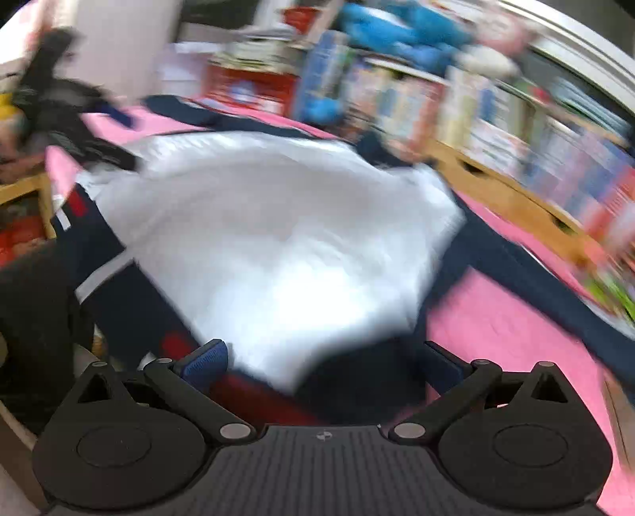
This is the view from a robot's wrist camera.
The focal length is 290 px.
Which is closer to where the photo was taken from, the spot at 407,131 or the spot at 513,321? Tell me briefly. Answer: It's the spot at 513,321.
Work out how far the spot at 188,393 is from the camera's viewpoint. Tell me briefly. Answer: 68 millimeters, roughly.
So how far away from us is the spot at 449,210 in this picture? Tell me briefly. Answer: About 379 millimeters from the camera.
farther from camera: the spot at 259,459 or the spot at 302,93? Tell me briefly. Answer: The farther one is the spot at 302,93.
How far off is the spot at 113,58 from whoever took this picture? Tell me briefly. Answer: I'd say 468 millimeters.
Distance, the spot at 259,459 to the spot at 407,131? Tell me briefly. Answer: About 748 millimeters.
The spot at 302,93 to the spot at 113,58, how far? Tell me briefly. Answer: Looks like 541 millimeters.
